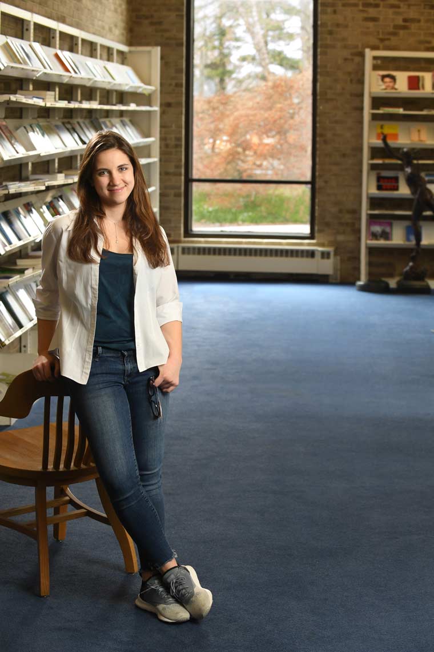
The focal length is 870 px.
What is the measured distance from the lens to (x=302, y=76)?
419 inches

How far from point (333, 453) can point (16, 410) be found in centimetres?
213

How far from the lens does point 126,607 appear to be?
9.52 ft

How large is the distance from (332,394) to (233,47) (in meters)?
6.43

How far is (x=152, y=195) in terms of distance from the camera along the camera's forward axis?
10.4 metres

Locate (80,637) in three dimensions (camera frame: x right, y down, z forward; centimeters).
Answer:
(-42, 96, 270)

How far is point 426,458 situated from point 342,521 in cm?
99

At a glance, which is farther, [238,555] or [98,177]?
[238,555]

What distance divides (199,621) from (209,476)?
139 centimetres

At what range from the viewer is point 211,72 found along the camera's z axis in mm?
10805

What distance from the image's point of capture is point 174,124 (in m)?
10.7

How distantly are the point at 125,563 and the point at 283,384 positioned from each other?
2.88 metres

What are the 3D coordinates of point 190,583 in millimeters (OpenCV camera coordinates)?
(-85, 824, 2793)

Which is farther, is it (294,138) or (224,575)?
(294,138)

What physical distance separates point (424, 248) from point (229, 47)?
3434 mm

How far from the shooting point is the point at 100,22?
29.9 ft

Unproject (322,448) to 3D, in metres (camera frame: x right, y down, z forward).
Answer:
(0.56, 0.64, 4.61)

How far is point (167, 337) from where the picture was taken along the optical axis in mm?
2850

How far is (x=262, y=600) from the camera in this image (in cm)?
297

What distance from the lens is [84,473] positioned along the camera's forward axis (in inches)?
118

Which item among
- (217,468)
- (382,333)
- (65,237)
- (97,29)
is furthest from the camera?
(97,29)

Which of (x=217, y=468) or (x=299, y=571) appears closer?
(x=299, y=571)

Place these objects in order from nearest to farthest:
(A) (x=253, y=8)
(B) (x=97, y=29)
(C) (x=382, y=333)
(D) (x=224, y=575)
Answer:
(D) (x=224, y=575) → (C) (x=382, y=333) → (B) (x=97, y=29) → (A) (x=253, y=8)
